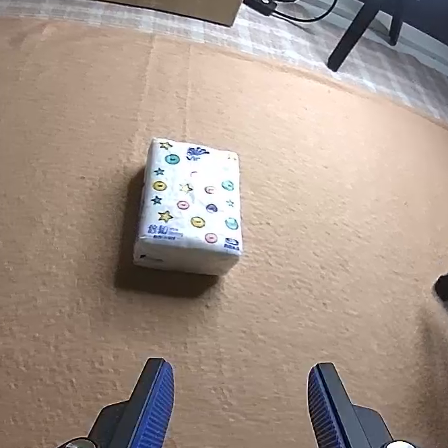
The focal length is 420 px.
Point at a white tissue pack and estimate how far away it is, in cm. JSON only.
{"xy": [190, 205], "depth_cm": 21.6}
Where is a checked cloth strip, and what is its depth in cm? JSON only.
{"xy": [407, 84], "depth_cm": 45.5}
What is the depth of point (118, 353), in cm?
19.7
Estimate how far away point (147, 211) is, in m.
0.209
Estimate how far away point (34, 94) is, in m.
0.250
